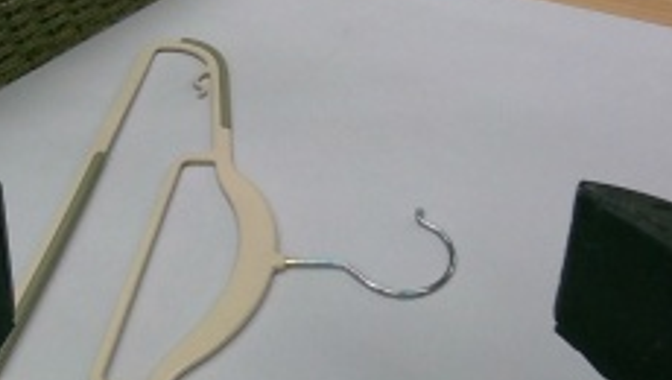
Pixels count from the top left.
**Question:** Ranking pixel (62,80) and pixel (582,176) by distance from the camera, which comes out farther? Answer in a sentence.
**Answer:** The more distant is pixel (62,80).

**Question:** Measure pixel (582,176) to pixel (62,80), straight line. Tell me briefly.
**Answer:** Roughly 338 millimetres.

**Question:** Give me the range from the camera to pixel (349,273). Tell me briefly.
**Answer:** Approximately 295 millimetres.

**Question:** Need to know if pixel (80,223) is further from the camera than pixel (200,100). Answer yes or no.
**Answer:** No

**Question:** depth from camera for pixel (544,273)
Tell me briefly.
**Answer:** Close to 292 millimetres.

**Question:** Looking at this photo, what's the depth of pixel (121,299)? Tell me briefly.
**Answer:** About 287 millimetres.

